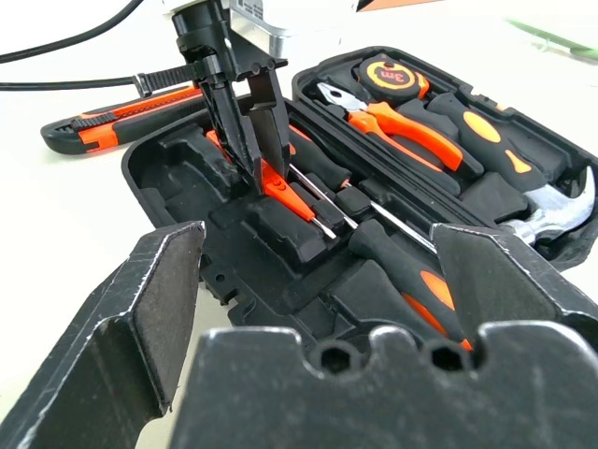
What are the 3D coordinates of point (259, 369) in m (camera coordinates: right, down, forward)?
(-0.005, 0.019, 0.048)

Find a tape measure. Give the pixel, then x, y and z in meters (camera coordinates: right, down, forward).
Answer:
(389, 75), at (0.084, -0.132, 0.331)

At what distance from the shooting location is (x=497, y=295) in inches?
2.86

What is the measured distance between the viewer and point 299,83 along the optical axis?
0.31 m

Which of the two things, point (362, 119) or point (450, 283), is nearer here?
point (450, 283)

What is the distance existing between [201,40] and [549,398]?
199mm

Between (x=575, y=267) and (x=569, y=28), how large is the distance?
35.9cm

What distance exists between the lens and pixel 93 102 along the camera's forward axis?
12.33 inches

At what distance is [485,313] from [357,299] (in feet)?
0.39

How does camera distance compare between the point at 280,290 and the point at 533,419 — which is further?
the point at 280,290

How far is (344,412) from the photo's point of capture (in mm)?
43

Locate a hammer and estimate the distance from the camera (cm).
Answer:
(550,210), 24.6 cm

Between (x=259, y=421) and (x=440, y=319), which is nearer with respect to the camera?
(x=259, y=421)

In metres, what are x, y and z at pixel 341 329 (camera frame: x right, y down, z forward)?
(0.023, 0.055, 0.188)

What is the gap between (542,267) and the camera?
0.07 metres

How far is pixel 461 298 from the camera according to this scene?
3.50 inches

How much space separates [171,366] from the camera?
0.236ft

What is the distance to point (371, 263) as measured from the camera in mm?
208

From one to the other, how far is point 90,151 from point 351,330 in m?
0.23
